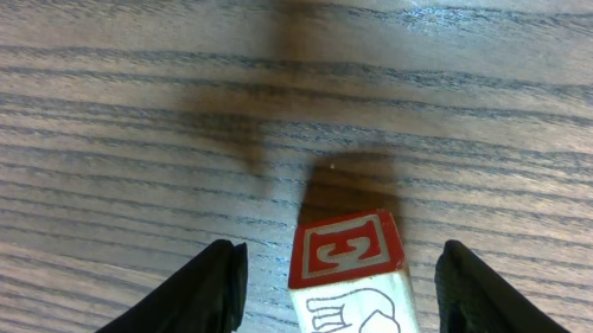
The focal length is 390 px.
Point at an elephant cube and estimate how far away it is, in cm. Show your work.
Location: (349, 283)
Endpoints: (290, 294), (407, 272)
Apparent size = √((407 − 290)² + (294 − 272)²) = 119 px
True size ≈ 2.8 cm
Depth = focal length × true size / apparent size = 390 × 2.8 / 119 = 9.2 cm
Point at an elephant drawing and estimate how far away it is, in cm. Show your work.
Location: (342, 321)
Endpoints: (311, 313), (394, 313)
Apparent size = 394 − 311 = 83 px
True size ≈ 2.0 cm
Depth = focal length × true size / apparent size = 390 × 2.0 / 83 = 9.4 cm
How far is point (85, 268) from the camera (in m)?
0.126
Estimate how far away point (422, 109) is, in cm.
11.0
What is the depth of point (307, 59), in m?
0.106
